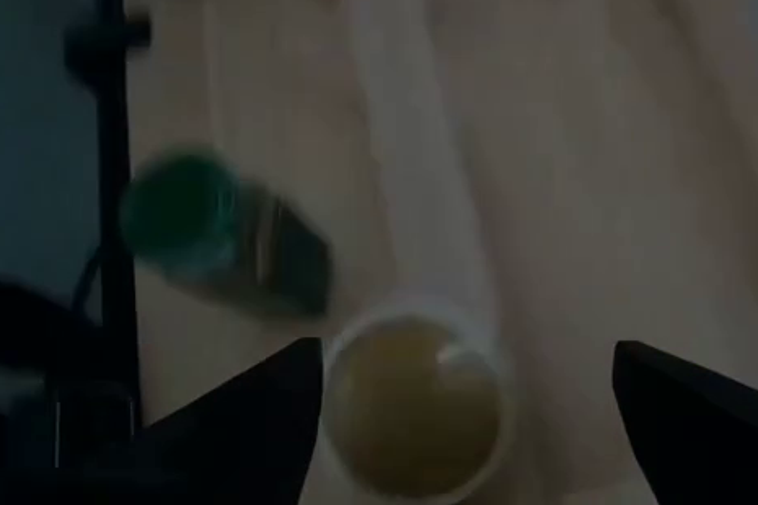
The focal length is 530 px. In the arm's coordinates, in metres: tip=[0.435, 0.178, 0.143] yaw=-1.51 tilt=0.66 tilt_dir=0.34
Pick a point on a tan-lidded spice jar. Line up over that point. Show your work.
Tan-lidded spice jar: pixel (414, 411)
Where the gripper would land: (495, 373)
Gap right in the image ≈ -0.023 m
Gap up in the image ≈ -0.010 m
Image right, in the arm's axes = (cos(yaw), sin(yaw)) = (cos(-1.51), sin(-1.51)) = (0.061, -0.998)
Image up, in the arm's axes = (-sin(yaw), cos(yaw)) = (0.998, 0.061)
Move = gap right × image right + gap up × image up = -0.023 × (0.061, -0.998) + (-0.010) × (0.998, 0.061) = (-0.011, 0.022) m
Goal = tip + move = (0.435, 0.178) + (-0.011, 0.022) = (0.424, 0.200) m
Distance to move = √((-0.011)² + 0.022²) = 0.025 m
Already lined up (within 0.02 m)? 0.025 ≥ 0.02, so no
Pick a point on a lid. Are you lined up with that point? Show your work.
Lid: pixel (178, 210)
Where the gripper would land: (495, 373)
Gap right in the image ≈ -0.109 m
Gap up in the image ≈ 0.058 m
Image right, in the arm's axes = (cos(yaw), sin(yaw)) = (cos(-1.51), sin(-1.51)) = (0.061, -0.998)
Image up, in the arm's axes = (-sin(yaw), cos(yaw)) = (0.998, 0.061)
Move = gap right × image right + gap up × image up = -0.109 × (0.061, -0.998) + 0.058 × (0.998, 0.061) = (0.051, 0.112) m
Goal = tip + move = (0.435, 0.178) + (0.051, 0.112) = (0.486, 0.290) m
Distance to move = √(0.051² + 0.112²) = 0.123 m
Lined up (within 0.02 m)? 0.123 ≥ 0.02, so no
